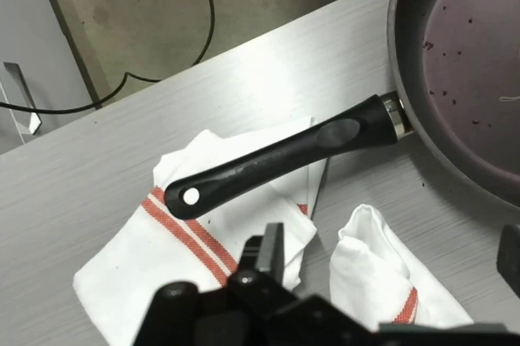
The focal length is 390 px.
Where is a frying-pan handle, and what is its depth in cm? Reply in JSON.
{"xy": [289, 157], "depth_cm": 29.4}
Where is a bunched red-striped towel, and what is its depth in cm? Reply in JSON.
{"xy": [385, 279], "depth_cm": 29.6}
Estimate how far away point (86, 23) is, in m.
1.37
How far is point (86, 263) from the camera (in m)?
0.36
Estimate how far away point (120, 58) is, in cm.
135.8
